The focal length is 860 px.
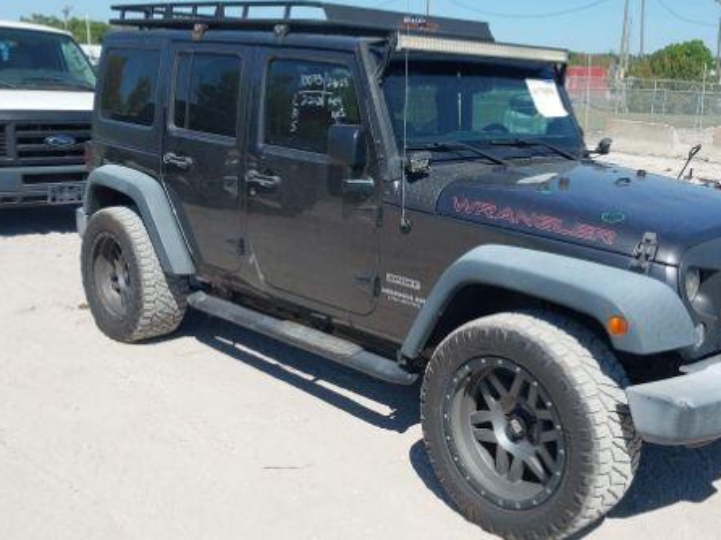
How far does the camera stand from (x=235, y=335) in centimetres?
603

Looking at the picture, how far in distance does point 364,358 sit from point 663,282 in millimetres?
1584

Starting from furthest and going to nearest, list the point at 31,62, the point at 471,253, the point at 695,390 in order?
the point at 31,62, the point at 471,253, the point at 695,390

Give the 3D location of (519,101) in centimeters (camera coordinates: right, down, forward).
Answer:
(87, -92, 465)

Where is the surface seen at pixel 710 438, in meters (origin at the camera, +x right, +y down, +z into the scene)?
(1.29, 0.63, 3.10)

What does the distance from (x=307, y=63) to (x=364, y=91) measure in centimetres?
50

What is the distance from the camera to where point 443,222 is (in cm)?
381

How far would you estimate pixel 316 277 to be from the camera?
4.48 m

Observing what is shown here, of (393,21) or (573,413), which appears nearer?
(573,413)

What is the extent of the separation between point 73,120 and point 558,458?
23.1 ft

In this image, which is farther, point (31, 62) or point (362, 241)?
point (31, 62)

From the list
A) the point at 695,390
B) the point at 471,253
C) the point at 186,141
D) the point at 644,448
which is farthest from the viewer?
the point at 186,141

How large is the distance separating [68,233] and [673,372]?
735cm

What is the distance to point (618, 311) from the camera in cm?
305

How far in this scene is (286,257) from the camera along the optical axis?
4.63m

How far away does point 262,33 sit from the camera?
478 centimetres

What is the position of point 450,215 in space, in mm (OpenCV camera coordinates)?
(397, -240, 3797)

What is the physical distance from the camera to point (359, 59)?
4110 mm

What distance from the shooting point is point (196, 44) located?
5.20 meters

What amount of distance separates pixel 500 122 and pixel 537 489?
2.00 meters

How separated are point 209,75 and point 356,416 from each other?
215 cm

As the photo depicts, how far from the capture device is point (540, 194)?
3.69m

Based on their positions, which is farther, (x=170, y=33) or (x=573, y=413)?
(x=170, y=33)
